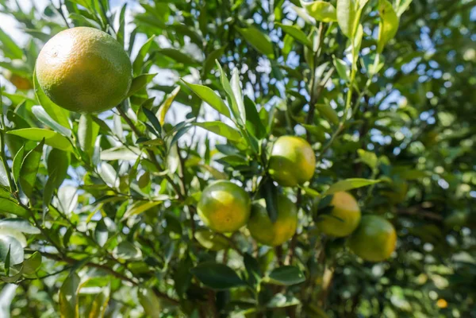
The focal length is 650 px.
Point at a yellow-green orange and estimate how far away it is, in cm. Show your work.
Location: (84, 70)
Opposite edges: (38, 57), (130, 83)
Size in the image = sqrt((130 - 38)^2 + (83 - 57)^2) = 96 px
Physical size: about 6.9 cm
Distance from the camera = focal length * physical size / size in the image = 650 * 6.9 / 96 = 46.7 cm
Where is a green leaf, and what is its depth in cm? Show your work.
Location: (44, 135)
Opposite edges: (7, 131), (72, 146)
Size in the image = sqrt((72 - 7)^2 + (146 - 131)^2) = 67 px
Physical size: about 5.3 cm
Distance from the camera = focal length * physical size / size in the image = 650 * 5.3 / 67 = 51.4 cm
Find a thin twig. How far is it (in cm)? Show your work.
Location: (109, 271)
Opposite edges: (40, 252), (179, 303)
Size in the image = sqrt((179 - 40)^2 + (303 - 252)^2) = 148 px
Physical size: about 12.7 cm
Distance from the camera = focal length * physical size / size in the image = 650 * 12.7 / 148 = 55.8 cm
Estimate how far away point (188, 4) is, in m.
0.68
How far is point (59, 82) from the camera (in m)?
0.46
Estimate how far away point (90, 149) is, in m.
0.55
